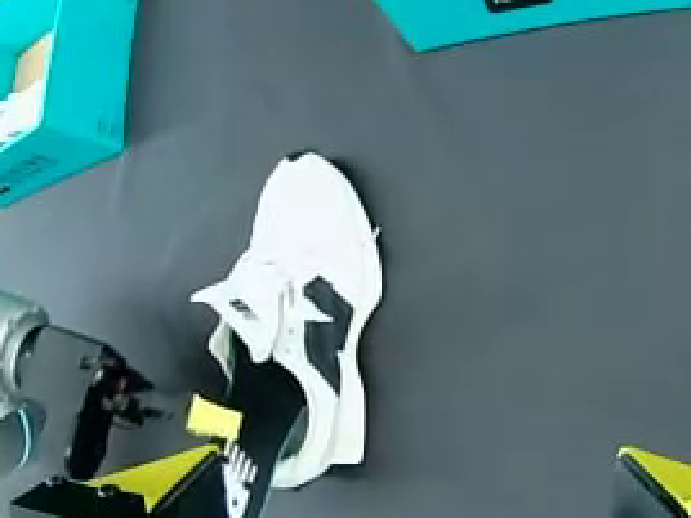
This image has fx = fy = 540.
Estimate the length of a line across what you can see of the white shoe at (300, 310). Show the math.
Real size ≈ 24.9 cm
Endpoints: (259, 203), (358, 463)
Size in the image = √((358 − 259)² + (463 − 203)²) = 278 px
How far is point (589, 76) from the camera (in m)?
0.437
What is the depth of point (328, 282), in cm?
44.7
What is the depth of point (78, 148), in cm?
56.9
